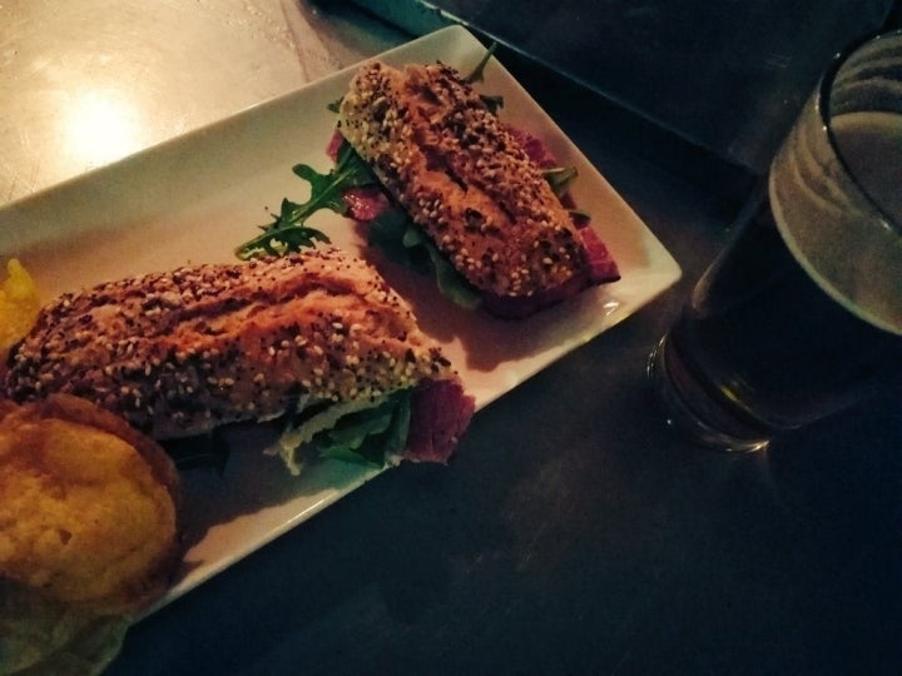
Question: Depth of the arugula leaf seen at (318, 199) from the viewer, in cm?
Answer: approximately 47.4 cm

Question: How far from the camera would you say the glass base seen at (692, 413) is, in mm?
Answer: approximately 430 mm

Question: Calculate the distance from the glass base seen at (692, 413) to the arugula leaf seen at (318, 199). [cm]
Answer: approximately 16.6 cm

